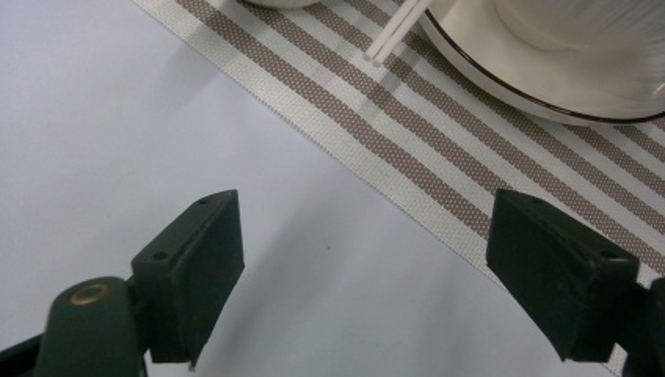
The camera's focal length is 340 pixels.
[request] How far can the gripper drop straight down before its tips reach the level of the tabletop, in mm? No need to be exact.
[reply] 39
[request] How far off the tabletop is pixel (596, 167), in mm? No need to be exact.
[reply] 0
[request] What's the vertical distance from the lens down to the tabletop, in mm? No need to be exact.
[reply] 144
